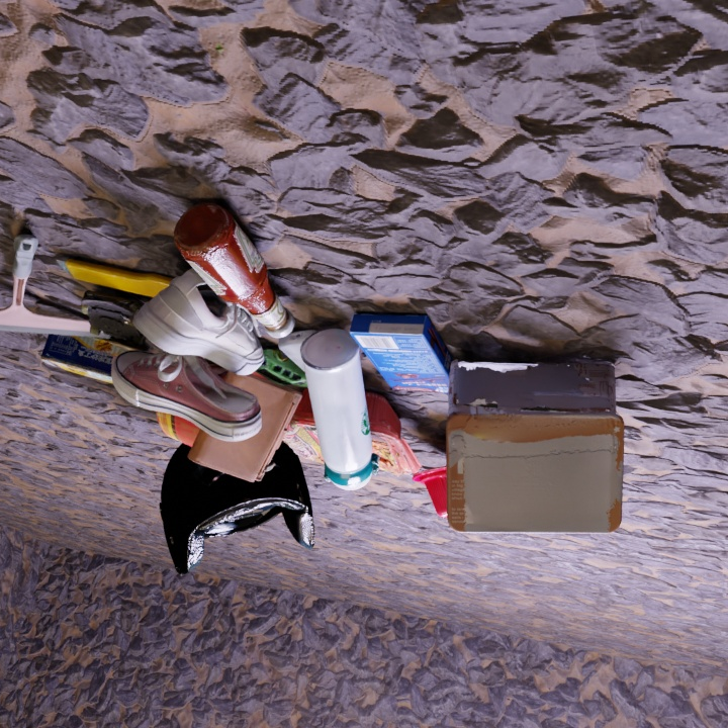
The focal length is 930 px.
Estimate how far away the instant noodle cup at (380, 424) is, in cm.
126.5
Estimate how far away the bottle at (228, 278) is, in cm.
93.6
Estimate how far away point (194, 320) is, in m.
0.99
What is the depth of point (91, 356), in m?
1.26
